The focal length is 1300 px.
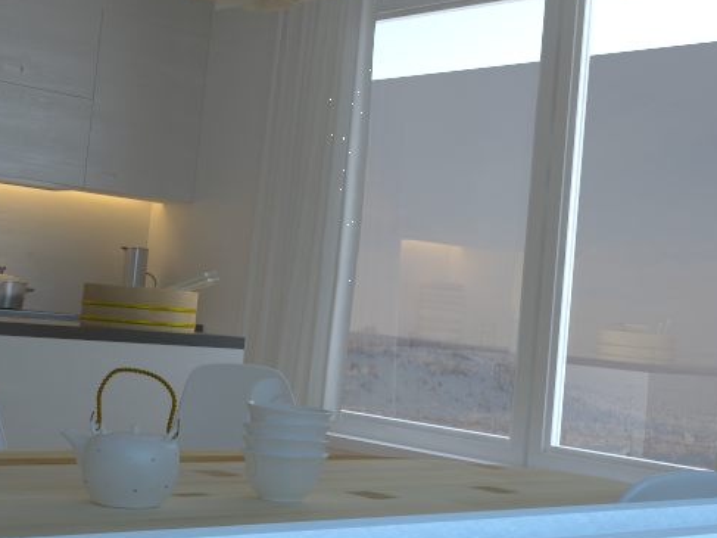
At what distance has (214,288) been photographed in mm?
6431

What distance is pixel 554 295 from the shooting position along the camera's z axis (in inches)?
191

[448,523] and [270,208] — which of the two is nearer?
[448,523]

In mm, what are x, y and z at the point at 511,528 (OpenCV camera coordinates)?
(45, 76, 380)

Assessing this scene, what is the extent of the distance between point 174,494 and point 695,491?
1017mm

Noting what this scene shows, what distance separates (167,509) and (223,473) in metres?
0.49

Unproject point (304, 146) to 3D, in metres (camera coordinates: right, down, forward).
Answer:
(-0.24, -0.54, 5.83)

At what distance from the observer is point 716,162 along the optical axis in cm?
437

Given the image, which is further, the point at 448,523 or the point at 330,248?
the point at 330,248

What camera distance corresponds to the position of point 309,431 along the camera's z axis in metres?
2.23

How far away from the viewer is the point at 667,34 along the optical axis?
4.57 meters

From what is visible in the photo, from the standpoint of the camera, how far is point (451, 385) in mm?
5255

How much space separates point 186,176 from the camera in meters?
6.62

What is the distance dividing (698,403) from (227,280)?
8.90ft

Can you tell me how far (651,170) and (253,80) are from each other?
2.41 meters

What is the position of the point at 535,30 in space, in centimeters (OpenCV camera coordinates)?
(70, -94, 508)

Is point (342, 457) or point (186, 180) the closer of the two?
point (342, 457)

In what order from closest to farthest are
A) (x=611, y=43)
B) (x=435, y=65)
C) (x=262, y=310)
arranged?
(x=611, y=43), (x=435, y=65), (x=262, y=310)

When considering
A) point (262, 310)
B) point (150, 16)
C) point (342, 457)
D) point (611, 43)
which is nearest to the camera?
point (342, 457)

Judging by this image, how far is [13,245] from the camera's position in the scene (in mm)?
6471

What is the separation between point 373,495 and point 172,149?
439 centimetres

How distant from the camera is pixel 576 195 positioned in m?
4.84

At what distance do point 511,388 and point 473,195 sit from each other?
0.81m
